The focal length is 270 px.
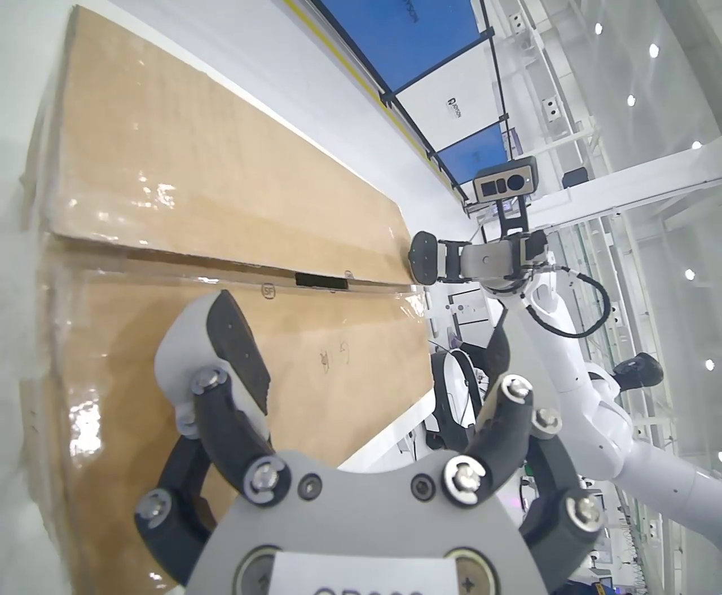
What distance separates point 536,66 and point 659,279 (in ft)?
15.22

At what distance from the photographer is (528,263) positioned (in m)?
0.26

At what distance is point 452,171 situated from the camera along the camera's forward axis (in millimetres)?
4246

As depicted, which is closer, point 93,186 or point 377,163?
point 93,186

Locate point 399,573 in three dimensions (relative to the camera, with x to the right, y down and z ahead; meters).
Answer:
(0.006, 0.050, 0.046)

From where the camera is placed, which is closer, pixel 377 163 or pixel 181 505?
pixel 181 505

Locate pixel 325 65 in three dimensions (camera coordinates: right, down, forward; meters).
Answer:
(-0.314, -1.698, 1.887)

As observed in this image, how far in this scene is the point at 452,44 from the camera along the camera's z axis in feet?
7.40

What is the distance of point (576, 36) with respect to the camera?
4.35 m

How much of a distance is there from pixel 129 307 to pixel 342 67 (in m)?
2.77

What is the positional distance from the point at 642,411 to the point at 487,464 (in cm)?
706.6

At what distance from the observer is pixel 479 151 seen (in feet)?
12.63

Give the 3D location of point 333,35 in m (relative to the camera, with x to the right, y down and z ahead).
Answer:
(-0.277, -2.093, 2.032)

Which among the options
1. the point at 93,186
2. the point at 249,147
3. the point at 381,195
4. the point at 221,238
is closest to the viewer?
the point at 93,186

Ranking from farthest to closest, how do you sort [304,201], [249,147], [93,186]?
[304,201]
[249,147]
[93,186]

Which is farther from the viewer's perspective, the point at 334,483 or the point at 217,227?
the point at 217,227

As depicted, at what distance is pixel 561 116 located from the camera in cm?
472.2

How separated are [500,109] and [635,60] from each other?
335.0 centimetres

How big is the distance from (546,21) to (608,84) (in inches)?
63.99

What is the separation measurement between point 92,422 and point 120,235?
5.9 cm

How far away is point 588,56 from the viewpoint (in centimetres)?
434.5

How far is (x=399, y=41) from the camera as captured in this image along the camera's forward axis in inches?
85.45

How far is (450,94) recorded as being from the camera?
2816 mm
